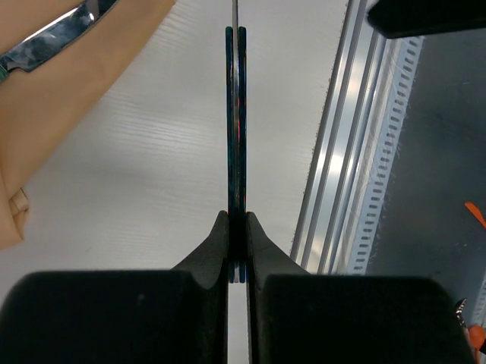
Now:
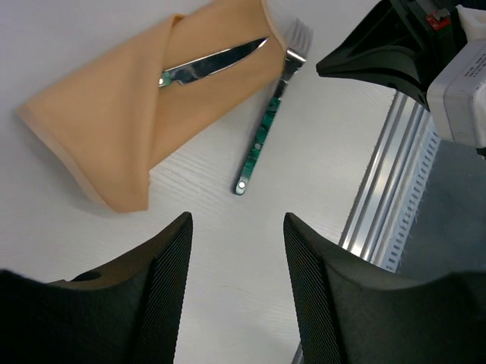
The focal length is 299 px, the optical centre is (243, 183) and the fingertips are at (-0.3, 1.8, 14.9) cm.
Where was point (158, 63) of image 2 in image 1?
out of view
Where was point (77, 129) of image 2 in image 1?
out of view
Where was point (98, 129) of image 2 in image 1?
out of view
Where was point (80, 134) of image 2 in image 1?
out of view
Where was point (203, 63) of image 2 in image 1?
[47, 35]
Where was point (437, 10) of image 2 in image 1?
out of view
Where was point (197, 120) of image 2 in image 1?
[63, 114]
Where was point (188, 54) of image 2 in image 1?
[17, 28]
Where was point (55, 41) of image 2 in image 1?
out of view
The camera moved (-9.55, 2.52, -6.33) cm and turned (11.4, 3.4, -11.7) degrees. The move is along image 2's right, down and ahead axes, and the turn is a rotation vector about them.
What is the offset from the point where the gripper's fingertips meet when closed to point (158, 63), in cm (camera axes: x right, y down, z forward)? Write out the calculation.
In image 1: out of view, so can't triangulate
Estimated depth ~ 25.7 cm
Right of the camera = (x - centre x) * depth / focal length = (158 - 243) * 25.7 / 299 = -7.3 cm
Down from the camera = (y - centre y) * depth / focal length = (63 - 183) * 25.7 / 299 = -10.3 cm
From the fingertips = (right, down, depth) - fingertips = (-7.3, -10.3, 25.7) - (-0.3, 1.8, 14.9) = (-7.0, -12.1, 10.8) cm
Between the fingers? no
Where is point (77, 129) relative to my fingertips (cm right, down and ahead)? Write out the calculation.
In image 1: out of view, so can't triangulate
Estimated depth ~ 23.4 cm
Right of the camera ~ -13.2 cm
Down from the camera ~ -4.3 cm
From the fingertips = (right, down, depth) - fingertips = (-13.2, -4.3, 23.4) - (-0.3, 1.8, 14.9) = (-12.9, -6.1, 8.5) cm
Between the fingers? no
